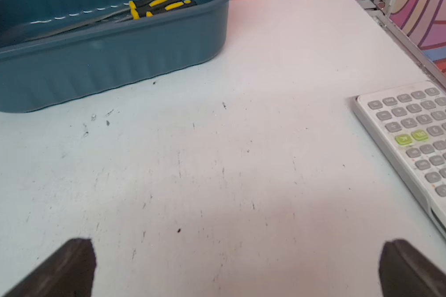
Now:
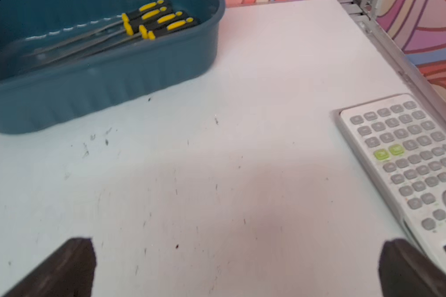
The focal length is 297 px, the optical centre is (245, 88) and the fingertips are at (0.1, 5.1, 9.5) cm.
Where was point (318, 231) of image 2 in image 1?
[335, 218]
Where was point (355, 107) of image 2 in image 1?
[373, 93]
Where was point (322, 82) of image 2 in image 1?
[336, 71]
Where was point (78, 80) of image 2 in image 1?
[81, 53]
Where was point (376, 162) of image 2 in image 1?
[398, 147]
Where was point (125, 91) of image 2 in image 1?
[129, 71]
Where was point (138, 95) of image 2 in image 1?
[143, 78]
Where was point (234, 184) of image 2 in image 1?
[242, 168]
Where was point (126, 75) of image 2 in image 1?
[131, 54]
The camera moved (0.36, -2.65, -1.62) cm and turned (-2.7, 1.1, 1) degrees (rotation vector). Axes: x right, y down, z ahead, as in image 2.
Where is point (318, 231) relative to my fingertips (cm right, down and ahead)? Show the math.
Same point in image 1: (335, 218)
Lens distortion: small, but non-square pixels can throw off triangulation
Depth by eye: about 21.2 cm
Right of the camera: about 5.3 cm
Down from the camera: about 9.5 cm
From the fingertips = (right, down, depth) - fingertips = (5.3, 9.5, 21.2) - (0.1, 5.1, 9.5) = (5.2, 4.4, 11.7) cm
Would closing now pinch that exact spot? no
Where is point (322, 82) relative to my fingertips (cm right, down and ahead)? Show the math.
Same point in image 1: (336, 71)
Lens distortion: small
Without the rotation = (336, 71) rotated by (2.7, -1.1, -1) degrees = (330, 56)
Shift in y = 56 - 82 = -26 px
Pixels from centre = 56 - 88 = -32 px
Depth = (focal length * move down - pixels from centre * move ahead) / shift = (297 * (-2.65) - (-32) * (-1.62)) / (-26) = (-787.05 - 51.84) / (-26) = -838.89 / (-26) = 32.3 cm
Right of the camera = (x - centre x) * depth / focal length = (322 - 245) * 32.3 / 297 = 8.4 cm
Down from the camera = (y - centre y) * depth / focal length = (82 - 88) * 32.3 / 297 = -0.7 cm
From the fingertips = (right, down, depth) - fingertips = (8.4, -0.7, 32.3) - (0.1, 5.1, 9.5) = (8.3, -5.8, 22.8) cm
Would closing now pinch that exact spot? no
